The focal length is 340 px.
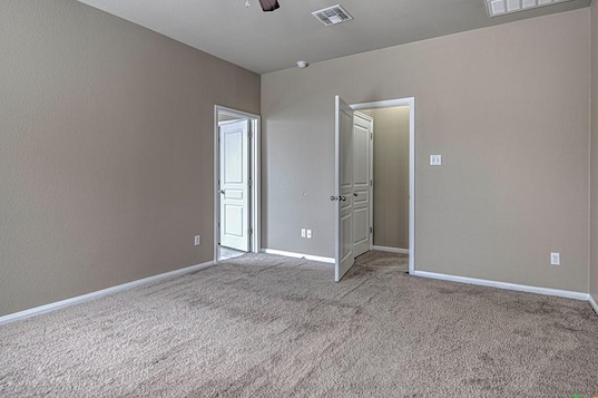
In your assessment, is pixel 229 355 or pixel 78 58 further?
pixel 78 58

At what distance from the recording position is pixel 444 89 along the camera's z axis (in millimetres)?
3747

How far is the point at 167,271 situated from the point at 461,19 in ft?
13.5

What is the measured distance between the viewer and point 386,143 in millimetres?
5411

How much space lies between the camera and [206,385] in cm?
191

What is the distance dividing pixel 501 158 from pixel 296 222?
2717 millimetres

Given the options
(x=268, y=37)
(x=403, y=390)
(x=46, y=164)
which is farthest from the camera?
(x=268, y=37)

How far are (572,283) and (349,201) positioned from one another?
2346 mm

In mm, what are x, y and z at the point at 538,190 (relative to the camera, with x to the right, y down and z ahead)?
(2348, -89, 3272)

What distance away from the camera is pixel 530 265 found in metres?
3.35

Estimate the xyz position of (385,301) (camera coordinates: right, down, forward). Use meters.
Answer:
(0.80, 0.94, 3.13)

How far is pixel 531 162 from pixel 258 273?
3147 mm

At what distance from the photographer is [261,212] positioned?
5.27m

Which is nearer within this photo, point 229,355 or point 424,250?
point 229,355

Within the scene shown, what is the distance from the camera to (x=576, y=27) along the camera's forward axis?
10.0 feet

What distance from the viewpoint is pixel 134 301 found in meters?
3.18

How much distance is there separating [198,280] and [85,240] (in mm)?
1187

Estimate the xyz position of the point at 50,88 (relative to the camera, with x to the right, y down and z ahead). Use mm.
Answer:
(-2109, -941, 2937)

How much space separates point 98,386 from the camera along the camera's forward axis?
1.91 meters

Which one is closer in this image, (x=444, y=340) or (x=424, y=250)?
(x=444, y=340)

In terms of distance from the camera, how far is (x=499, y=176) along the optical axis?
347cm

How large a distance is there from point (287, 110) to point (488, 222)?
3028 millimetres

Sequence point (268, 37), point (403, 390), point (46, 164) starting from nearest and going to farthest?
1. point (403, 390)
2. point (46, 164)
3. point (268, 37)
